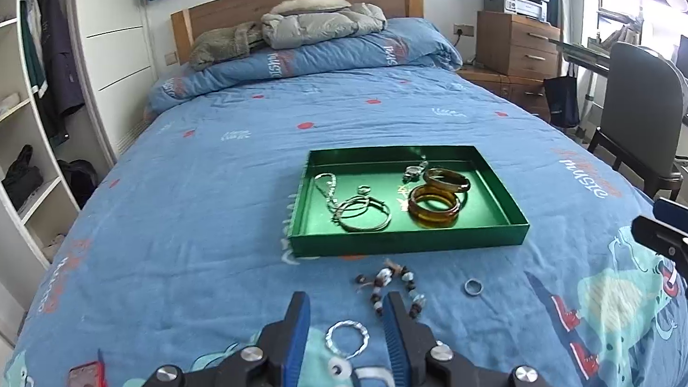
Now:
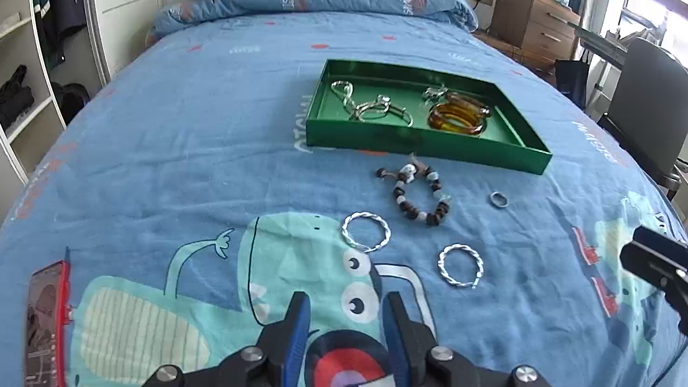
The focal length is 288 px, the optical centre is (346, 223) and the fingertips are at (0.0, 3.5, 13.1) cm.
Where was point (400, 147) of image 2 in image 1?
[378, 247]
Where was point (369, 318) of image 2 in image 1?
out of view
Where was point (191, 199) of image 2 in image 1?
[200, 314]
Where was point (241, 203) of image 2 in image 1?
[242, 319]
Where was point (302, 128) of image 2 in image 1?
[289, 238]
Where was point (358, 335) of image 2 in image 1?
out of view
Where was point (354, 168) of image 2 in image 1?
[336, 277]
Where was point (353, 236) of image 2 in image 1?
[336, 345]
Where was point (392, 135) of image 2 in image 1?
[370, 238]
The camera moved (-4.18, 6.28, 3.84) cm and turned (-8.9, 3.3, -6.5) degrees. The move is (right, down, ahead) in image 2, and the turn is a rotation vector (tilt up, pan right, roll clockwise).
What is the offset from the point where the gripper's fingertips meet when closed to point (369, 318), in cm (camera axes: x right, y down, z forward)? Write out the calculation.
Match in image 1: out of view, so can't triangulate
Depth ≈ 19.5 cm
Right of the camera ≈ 1.6 cm
Down from the camera ≈ 6.7 cm
Offset = (right, down, depth) - fingertips = (1.6, 6.7, 19.5) - (0.0, 3.5, 13.1) = (1.6, 3.2, 6.4) cm
Between the fingers? no
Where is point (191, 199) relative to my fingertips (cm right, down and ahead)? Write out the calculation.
Match in image 1: (200, 314)
Lens distortion: too large to triangulate
Depth ≈ 24.9 cm
Right of the camera ≈ -15.0 cm
Down from the camera ≈ -2.3 cm
Offset = (right, down, depth) - fingertips = (-15.0, -2.3, 24.9) - (0.0, 3.5, 13.1) = (-15.0, -5.8, 11.8) cm
Between the fingers? no
